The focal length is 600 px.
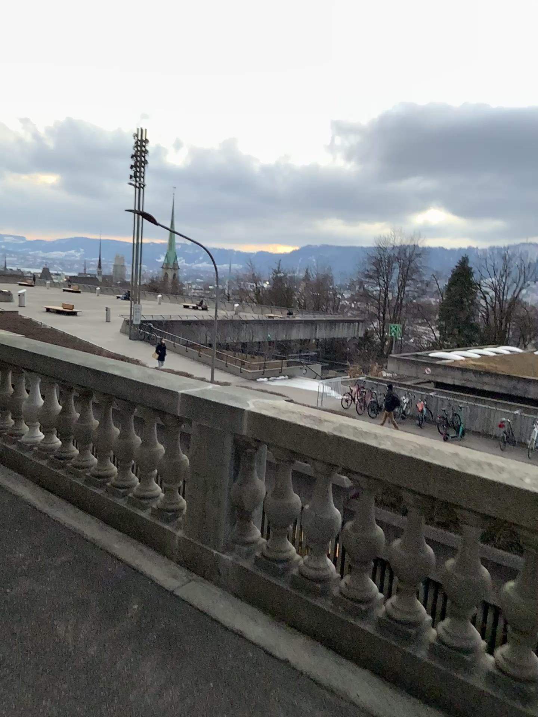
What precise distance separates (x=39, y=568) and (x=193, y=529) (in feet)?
2.94

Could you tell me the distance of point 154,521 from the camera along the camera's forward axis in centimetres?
379

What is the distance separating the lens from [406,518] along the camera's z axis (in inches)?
106

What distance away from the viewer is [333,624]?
9.43ft

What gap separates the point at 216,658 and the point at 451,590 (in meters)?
1.13

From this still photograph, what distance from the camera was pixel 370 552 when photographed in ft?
9.23

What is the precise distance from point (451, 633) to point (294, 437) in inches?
43.5

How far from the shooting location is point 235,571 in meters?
3.30

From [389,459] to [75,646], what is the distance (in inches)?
66.3

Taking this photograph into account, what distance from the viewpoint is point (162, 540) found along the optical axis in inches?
146

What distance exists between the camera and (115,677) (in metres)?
2.57

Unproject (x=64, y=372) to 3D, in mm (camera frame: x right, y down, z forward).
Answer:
(-1522, 164, 4465)

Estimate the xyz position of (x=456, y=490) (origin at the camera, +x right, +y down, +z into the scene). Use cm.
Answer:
(77, 57, 243)

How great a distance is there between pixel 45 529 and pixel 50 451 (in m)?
0.94

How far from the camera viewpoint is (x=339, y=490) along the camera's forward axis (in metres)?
2.91

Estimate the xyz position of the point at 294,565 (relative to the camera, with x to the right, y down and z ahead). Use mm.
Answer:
(137, 1119, 3104)

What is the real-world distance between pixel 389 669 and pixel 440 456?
1009 mm

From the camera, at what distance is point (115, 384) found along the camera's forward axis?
409cm
